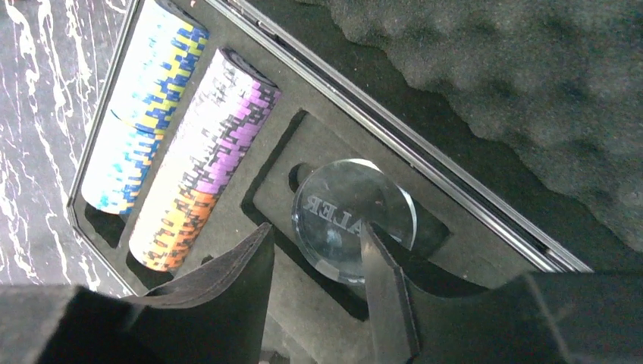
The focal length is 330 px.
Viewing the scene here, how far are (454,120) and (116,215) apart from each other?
0.26 meters

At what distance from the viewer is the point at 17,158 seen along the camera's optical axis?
358 mm

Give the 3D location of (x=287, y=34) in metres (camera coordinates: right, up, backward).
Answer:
(-0.015, 0.066, -0.144)

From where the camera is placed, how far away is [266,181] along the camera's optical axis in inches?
7.26

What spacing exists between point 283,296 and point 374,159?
93 mm

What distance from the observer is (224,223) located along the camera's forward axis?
0.19 metres

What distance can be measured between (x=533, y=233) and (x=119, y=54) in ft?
0.77

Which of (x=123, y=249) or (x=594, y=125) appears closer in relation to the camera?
(x=594, y=125)

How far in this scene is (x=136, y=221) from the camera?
21.7 centimetres

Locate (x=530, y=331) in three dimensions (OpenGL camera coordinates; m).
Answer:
(0.023, -0.016, -0.035)

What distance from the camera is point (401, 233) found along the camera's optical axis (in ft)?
0.51

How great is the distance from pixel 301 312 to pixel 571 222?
0.430ft

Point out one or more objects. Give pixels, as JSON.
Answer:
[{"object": "clear dealer button", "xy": [354, 215]}]

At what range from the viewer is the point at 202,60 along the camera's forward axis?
0.565 ft

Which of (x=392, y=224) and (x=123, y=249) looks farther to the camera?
(x=123, y=249)

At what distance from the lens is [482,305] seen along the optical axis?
43 millimetres

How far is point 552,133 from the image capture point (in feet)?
0.36

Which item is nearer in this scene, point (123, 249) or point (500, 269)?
point (500, 269)
